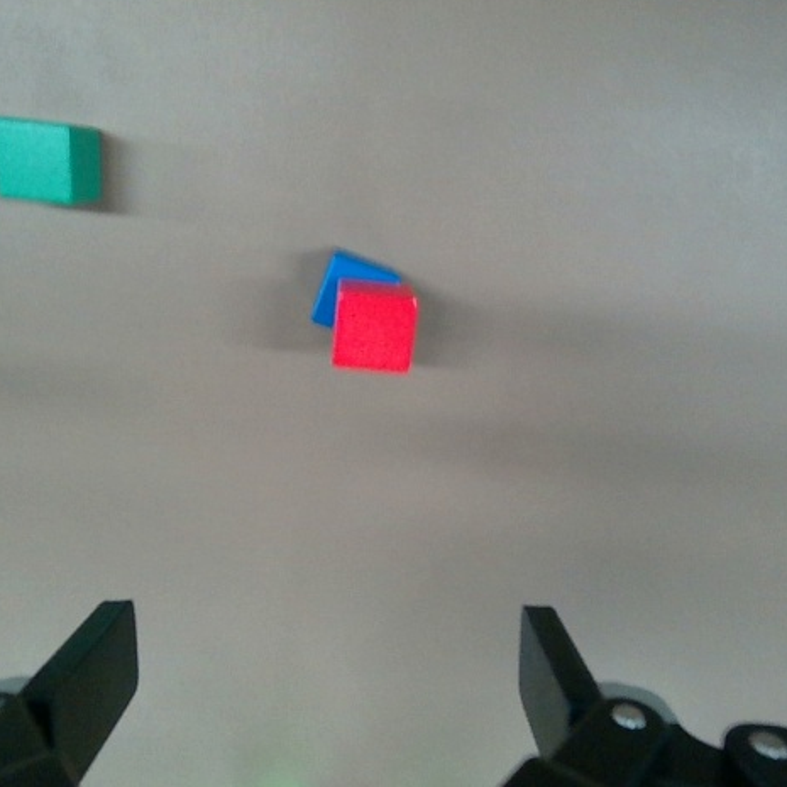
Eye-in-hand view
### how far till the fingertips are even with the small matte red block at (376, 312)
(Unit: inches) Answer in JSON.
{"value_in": 9.5}

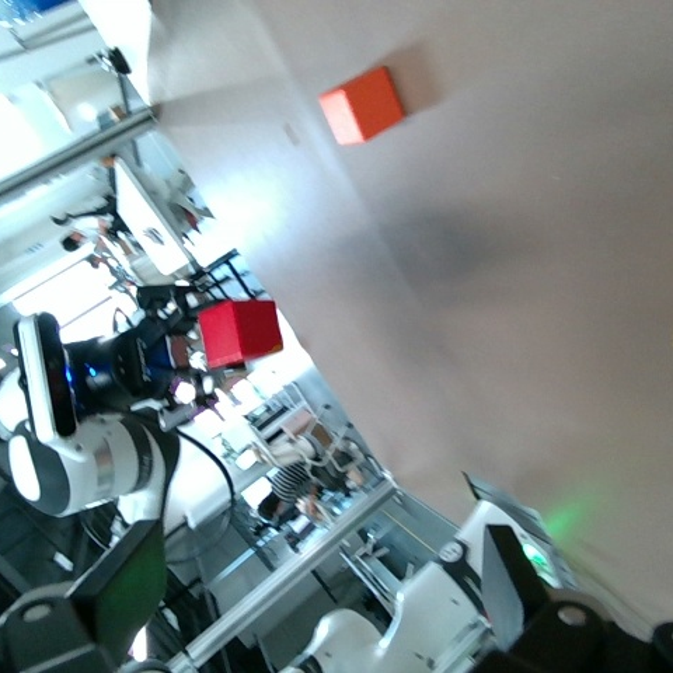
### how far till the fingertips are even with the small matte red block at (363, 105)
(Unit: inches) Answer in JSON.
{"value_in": 13.0}

